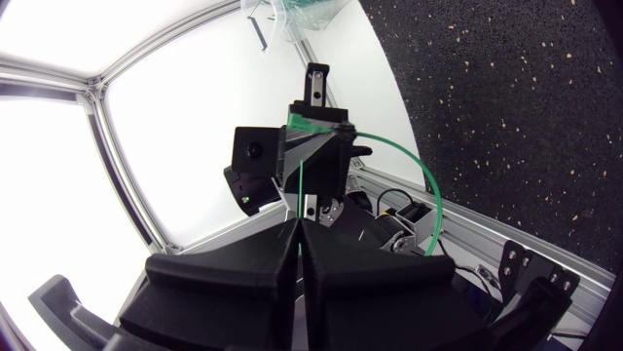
Q1. Tell me the distance between the surface at [232, 53] and the surface at [163, 80]. (Unit: centimetres) Round it. Answer in JSON.
A1. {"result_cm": 25}

Q2. Tell me the distance between the surface at [299, 137] and the surface at [226, 239]. (Unit: centimetres) Round it. Answer in JSON.
A2. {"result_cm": 68}

Q3. Tell me the distance between the surface at [450, 133] and the surface at [195, 111]. (Unit: centimetres) Round it. Answer in JSON.
A3. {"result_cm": 69}

Q4. Report the depth value at the surface at [195, 111]. (Unit: centimetres) Round it. Answer in JSON.
A4. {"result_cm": 64}

